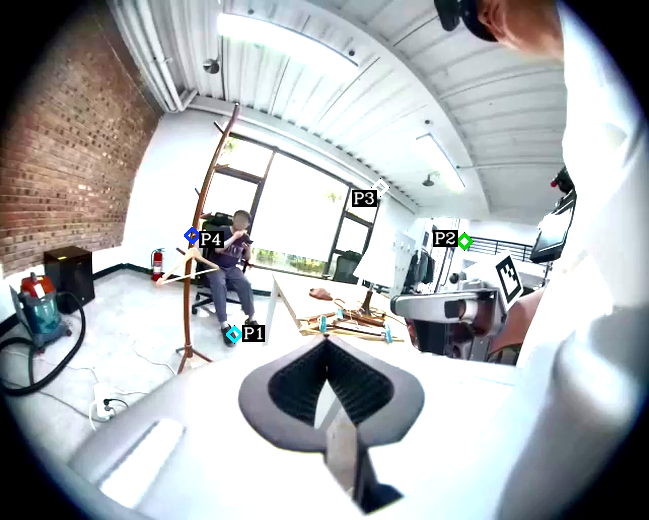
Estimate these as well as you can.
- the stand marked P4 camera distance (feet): 2.1
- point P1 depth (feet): 4.1
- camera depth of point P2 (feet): 14.9
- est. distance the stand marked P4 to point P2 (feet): 23.6
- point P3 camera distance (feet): 10.0
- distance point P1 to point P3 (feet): 11.8
